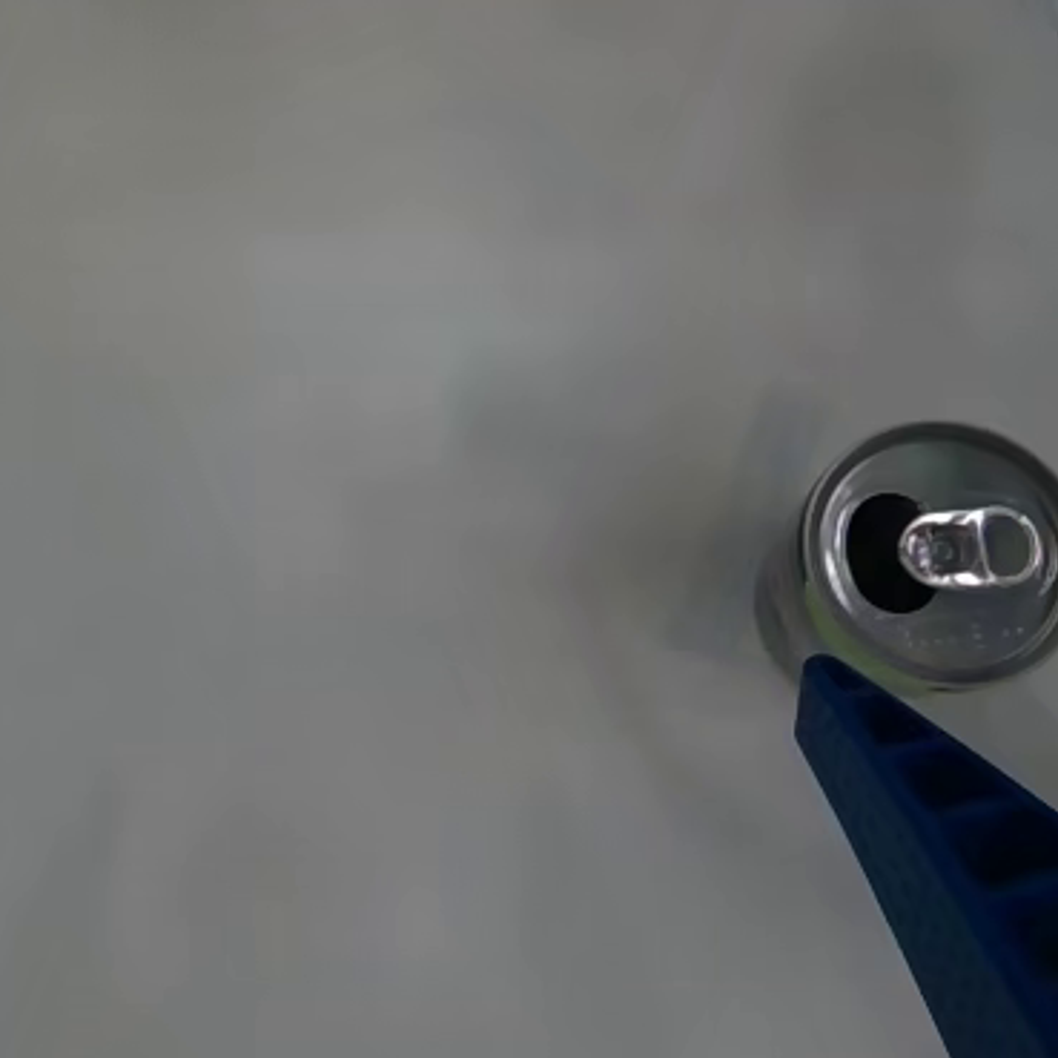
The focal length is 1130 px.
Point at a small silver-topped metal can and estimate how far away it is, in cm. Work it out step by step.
Position in the image: (907, 557)
Endpoints: (918, 425), (918, 689)
Size in the image = 689 − 425 = 264 px
Real size ≈ 5.2 cm
Distance from the camera = focal length × real size ÷ size in the image = 1130 × 5.2 ÷ 264 = 22.3 cm
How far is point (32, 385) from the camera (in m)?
0.390
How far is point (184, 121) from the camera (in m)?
0.409
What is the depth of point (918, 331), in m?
0.333
